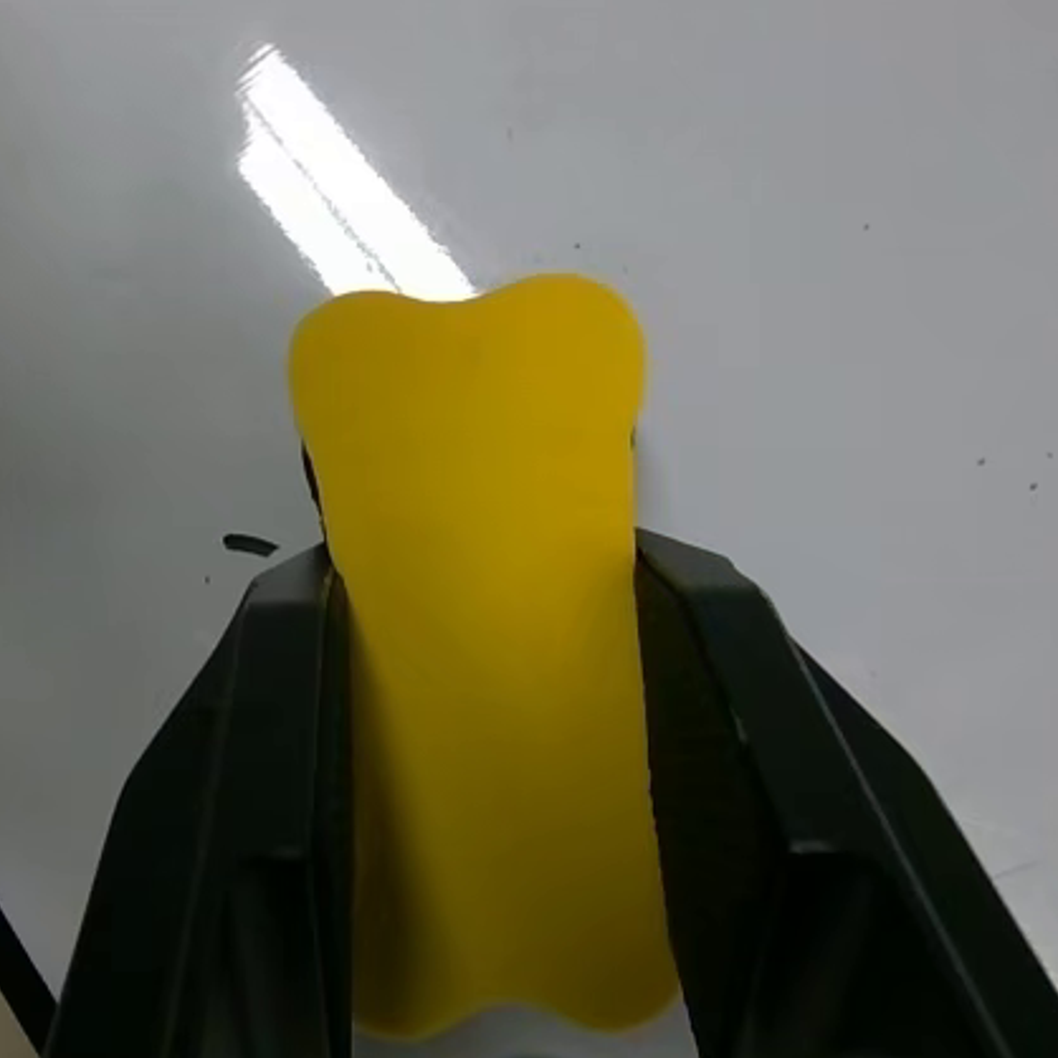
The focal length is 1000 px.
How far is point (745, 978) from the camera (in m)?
0.066
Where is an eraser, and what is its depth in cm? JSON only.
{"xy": [477, 611], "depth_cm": 8.7}
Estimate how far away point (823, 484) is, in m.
0.115
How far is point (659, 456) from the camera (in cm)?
11.7
